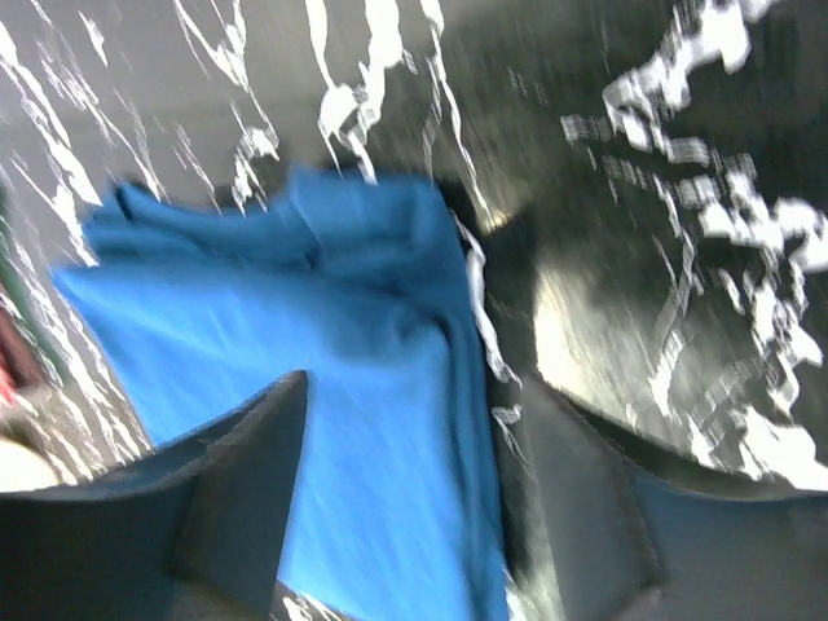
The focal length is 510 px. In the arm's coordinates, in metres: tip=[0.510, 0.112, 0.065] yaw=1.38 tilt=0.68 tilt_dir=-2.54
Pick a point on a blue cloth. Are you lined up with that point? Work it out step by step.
Blue cloth: pixel (340, 285)
Where the gripper would land, going straight down: (479, 323)
Gap right in the picture ≈ -0.055 m
Gap up in the picture ≈ 0.009 m
Picture right, in the arm's axes = (cos(yaw), sin(yaw)) = (cos(1.38), sin(1.38)) = (0.190, 0.982)
Picture up, in the arm's axes = (-sin(yaw), cos(yaw)) = (-0.982, 0.190)
Move = gap right × picture right + gap up × picture up = -0.055 × (0.190, 0.982) + 0.009 × (-0.982, 0.190) = (-0.019, -0.052) m
New position = tip + move = (0.510, 0.112) + (-0.019, -0.052) = (0.491, 0.060) m
Distance to move = √((-0.019)² + (-0.052)²) = 0.055 m
Lined up (within 0.02 m)? 0.055 ≥ 0.02, so no
